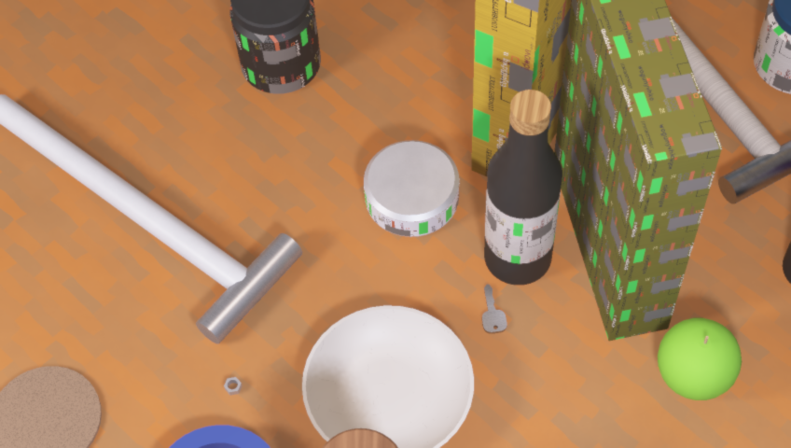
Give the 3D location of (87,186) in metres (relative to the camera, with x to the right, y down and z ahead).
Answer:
(-0.280, -0.034, 1.318)

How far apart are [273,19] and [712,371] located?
48.8 centimetres

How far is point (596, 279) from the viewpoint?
1238 mm

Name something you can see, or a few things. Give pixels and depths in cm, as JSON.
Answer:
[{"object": "hammer", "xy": [163, 225], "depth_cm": 128.1}, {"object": "key", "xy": [492, 315], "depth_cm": 125.1}]

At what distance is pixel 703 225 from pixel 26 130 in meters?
0.62

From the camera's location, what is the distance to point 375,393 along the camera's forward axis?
121.7cm

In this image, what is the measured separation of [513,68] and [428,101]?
214 mm

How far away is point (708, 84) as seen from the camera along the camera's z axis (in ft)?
4.40

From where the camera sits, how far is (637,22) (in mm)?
1051

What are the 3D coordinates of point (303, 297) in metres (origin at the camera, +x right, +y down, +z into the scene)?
(-0.080, 0.064, 1.269)

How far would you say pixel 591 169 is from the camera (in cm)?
117.1

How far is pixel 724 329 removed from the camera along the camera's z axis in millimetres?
1182

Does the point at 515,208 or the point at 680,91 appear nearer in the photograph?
the point at 680,91

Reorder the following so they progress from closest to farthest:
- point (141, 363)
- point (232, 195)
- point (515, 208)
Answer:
point (515, 208) < point (141, 363) < point (232, 195)

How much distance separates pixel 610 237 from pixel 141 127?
0.47 metres

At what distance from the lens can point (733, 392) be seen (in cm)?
121.2

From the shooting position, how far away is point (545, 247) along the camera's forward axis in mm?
1225

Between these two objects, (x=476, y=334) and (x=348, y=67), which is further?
(x=348, y=67)
